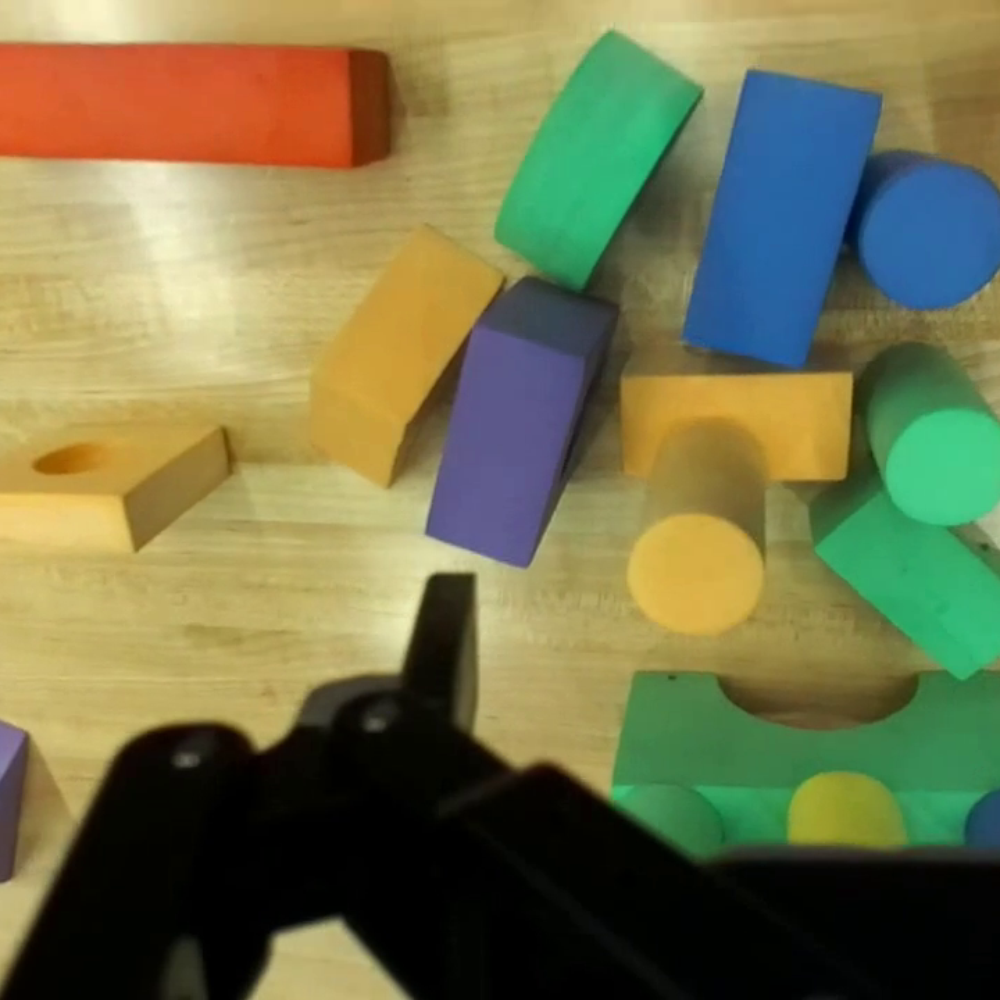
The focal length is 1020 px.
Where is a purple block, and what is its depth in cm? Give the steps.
Pixel: (542, 335)
Opposite edges: (456, 399), (574, 438)
Span in the image = √((574 - 456)² + (438 - 399)²) = 124 px
True span ≈ 3.8 cm
Depth = focal length · true span / span in the image = 1020 · 3.8 / 124 = 31.3 cm
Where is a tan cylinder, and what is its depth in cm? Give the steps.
Pixel: (696, 571)
Opposite edges: (643, 526), (762, 529)
Span in the image = √((762 - 643)² + (529 - 526)²) = 119 px
True span ≈ 3.2 cm
Depth = focal length · true span / span in the image = 1020 · 3.2 / 119 = 27.4 cm
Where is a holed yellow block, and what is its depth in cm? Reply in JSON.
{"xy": [97, 484], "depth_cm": 35.8}
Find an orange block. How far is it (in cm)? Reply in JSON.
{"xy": [275, 106], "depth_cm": 32.7}
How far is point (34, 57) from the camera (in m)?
0.334
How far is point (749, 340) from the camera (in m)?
0.291
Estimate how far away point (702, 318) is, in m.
0.291
